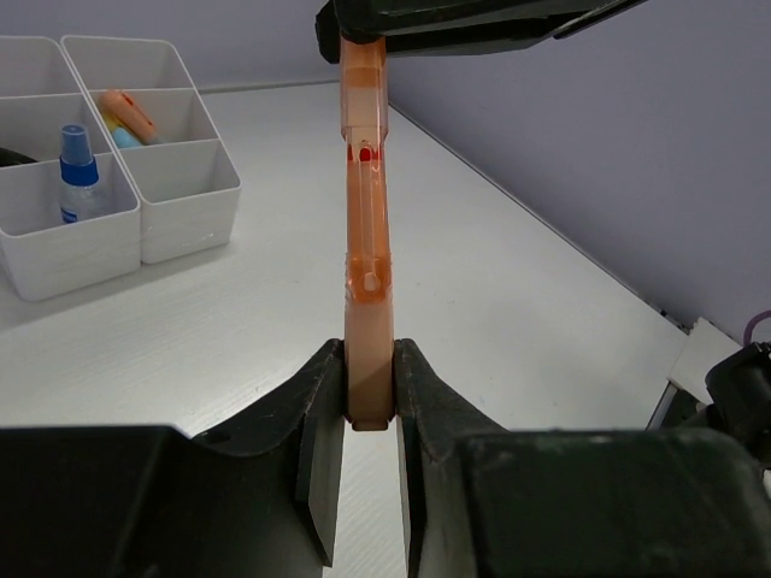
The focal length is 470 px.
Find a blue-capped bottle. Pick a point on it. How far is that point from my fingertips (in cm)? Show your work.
Where the fingertips would meet: pixel (370, 347), depth ≈ 14.9 cm
Blue-capped bottle: pixel (81, 198), depth ≈ 33.6 cm
Ahead = object depth − fingertip depth = 33.6 − 14.9 = 18.7 cm
Right of the fingertips ≈ -21.6 cm
Down from the fingertips ≈ -8.7 cm
Total distance = √(ahead² + right² + down²) = √(18.7² + (-21.6)² + (-8.7)²) = 29.9 cm
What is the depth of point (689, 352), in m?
0.62
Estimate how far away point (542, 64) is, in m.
0.71
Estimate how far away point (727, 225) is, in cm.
63.2
